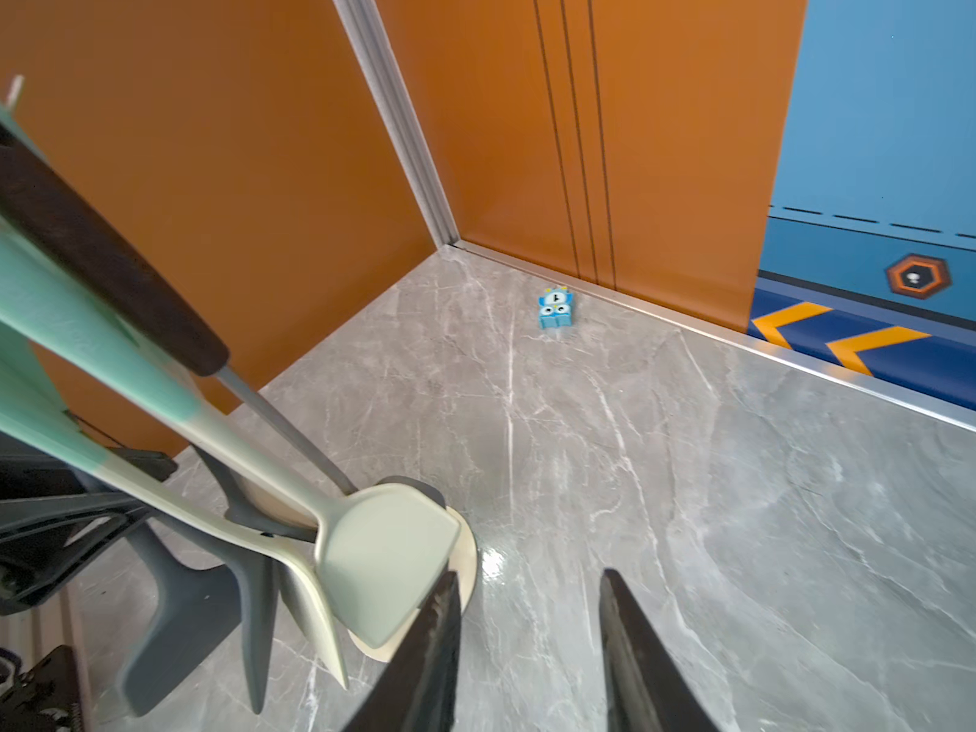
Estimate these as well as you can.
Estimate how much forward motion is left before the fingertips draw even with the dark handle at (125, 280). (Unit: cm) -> 8.9 cm
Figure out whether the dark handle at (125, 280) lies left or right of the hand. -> left
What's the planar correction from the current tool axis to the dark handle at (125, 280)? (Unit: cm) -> left 15.6 cm; up 4.2 cm
